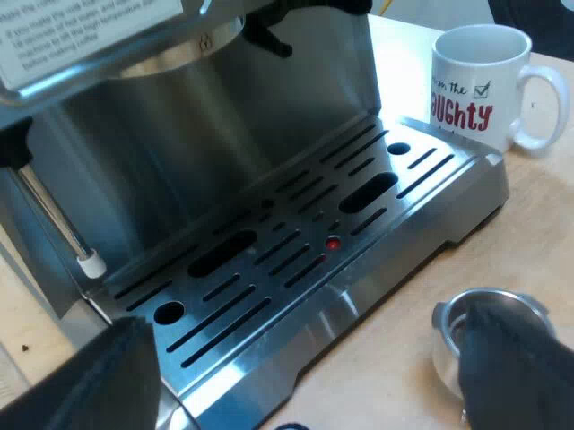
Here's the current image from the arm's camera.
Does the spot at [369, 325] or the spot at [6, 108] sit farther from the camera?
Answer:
The spot at [369, 325].
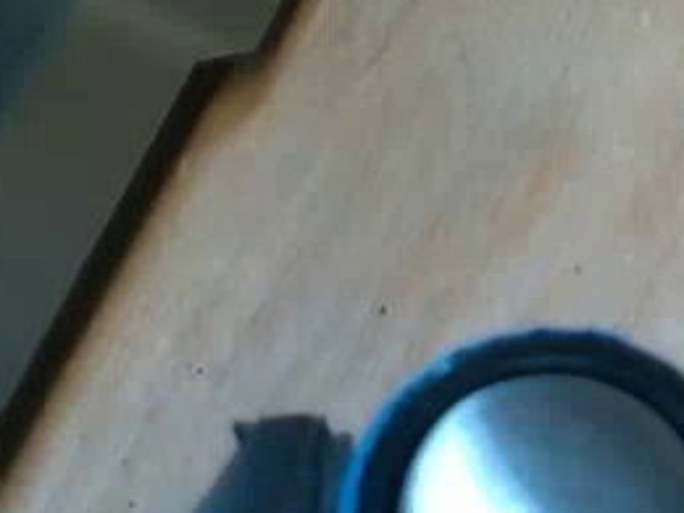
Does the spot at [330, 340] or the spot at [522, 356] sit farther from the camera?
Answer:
The spot at [330, 340].
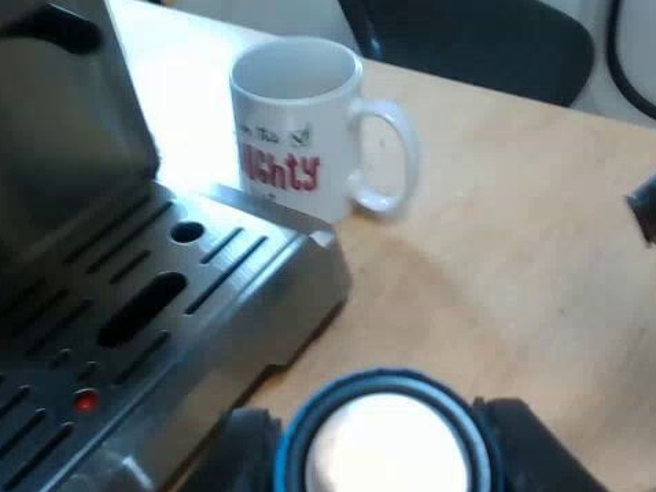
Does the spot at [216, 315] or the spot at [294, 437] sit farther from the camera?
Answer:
The spot at [216, 315].
